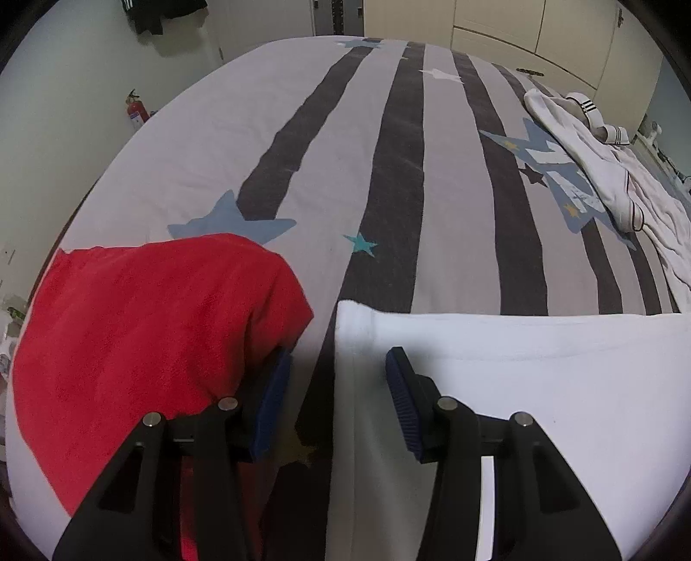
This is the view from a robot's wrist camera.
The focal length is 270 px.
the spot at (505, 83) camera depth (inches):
11.9
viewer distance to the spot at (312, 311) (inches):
5.3
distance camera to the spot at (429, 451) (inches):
2.5
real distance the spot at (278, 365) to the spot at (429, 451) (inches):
2.6
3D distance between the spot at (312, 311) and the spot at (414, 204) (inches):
3.9
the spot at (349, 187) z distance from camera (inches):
7.0
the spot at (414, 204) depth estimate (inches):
6.6
